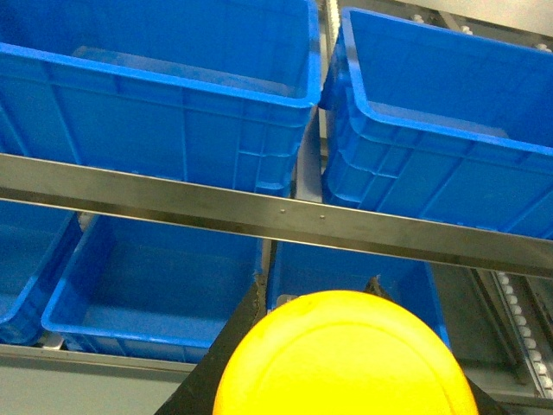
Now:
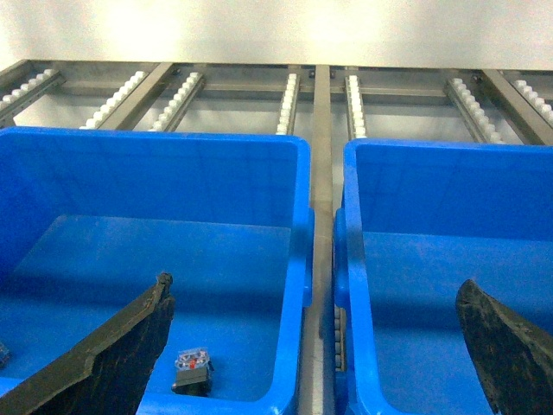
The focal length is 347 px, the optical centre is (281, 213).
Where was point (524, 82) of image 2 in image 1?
[467, 28]
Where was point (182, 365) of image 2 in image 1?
hidden
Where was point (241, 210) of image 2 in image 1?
[248, 61]
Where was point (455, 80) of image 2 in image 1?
[416, 16]
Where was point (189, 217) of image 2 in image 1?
[202, 63]
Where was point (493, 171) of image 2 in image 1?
[439, 51]
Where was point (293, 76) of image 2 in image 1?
out of view
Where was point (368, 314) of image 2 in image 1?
[360, 82]
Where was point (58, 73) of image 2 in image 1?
out of view
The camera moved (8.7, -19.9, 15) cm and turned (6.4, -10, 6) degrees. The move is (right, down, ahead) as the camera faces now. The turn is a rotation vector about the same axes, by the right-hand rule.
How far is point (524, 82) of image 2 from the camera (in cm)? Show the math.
In image 1: (467, 28)
Lens distortion: small
With the camera's turn undone = (467, 28) rotated by (-6.4, 10, -6) degrees = (519, 36)
Disparity in y = 36 - 82 = -46 px
Pixels from centre = 36 - 213 = -177 px
Depth = (focal length * move down - pixels from centre * move ahead) / disparity = (347 * (-19.9) - (-177) * 15) / (-46) = (-6905.3 - (-2655)) / (-46) = -4250.3 / (-46) = 92.4 cm
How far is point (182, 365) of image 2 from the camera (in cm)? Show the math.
In image 1: hidden, so can't triangulate
Depth ≈ 35.2 cm
